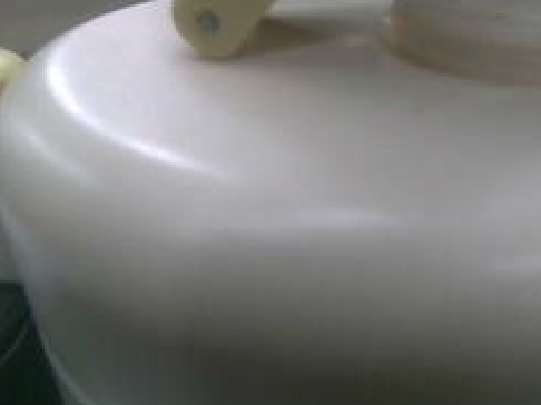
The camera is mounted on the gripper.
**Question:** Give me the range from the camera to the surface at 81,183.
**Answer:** 0.046 m

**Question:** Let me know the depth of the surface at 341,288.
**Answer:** 0.039 m

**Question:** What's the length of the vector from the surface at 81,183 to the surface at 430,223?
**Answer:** 0.032 m

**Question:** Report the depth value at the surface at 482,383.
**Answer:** 0.039 m

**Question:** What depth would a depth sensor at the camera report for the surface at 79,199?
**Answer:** 0.045 m

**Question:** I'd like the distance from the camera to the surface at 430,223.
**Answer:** 0.040 m

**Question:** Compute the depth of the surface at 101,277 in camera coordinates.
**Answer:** 0.044 m

